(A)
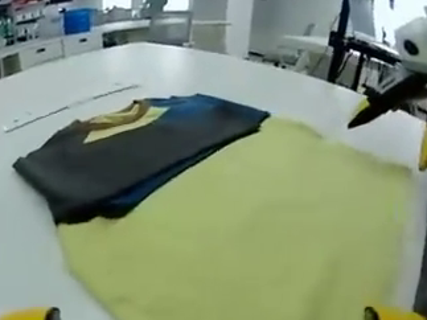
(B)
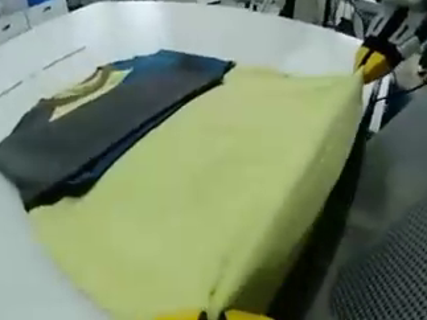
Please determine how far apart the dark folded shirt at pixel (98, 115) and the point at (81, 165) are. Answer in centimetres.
The dark folded shirt at pixel (98, 115) and the point at (81, 165) are 9.3 cm apart.
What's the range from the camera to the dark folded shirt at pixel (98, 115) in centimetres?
Along the camera's viewing axis, the dark folded shirt at pixel (98, 115) is 31.4 cm out.
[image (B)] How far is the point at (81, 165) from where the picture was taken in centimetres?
As far as I can tell, the point at (81, 165) is 24.4 cm from the camera.
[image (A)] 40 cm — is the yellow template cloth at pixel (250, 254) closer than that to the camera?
yes
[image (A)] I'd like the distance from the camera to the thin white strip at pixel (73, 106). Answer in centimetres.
The depth of the thin white strip at pixel (73, 106) is 47.6 cm.
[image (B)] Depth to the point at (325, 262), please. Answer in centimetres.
The point at (325, 262) sits 18.3 cm from the camera.
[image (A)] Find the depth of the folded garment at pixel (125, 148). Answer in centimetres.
The depth of the folded garment at pixel (125, 148) is 32.9 cm.
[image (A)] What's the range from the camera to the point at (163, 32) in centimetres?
Measured from the camera, the point at (163, 32) is 264.6 cm away.
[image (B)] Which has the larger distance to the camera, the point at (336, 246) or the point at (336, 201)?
Of the point at (336, 246) and the point at (336, 201), the more remote from the camera is the point at (336, 201).
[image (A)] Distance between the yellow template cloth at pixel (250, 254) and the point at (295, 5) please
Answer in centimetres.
The segment joining the yellow template cloth at pixel (250, 254) and the point at (295, 5) has a length of 510.1 cm.
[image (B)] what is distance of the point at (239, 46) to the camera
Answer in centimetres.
The range from the camera to the point at (239, 46) is 49.8 cm.
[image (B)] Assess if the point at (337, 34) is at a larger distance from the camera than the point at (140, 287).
yes
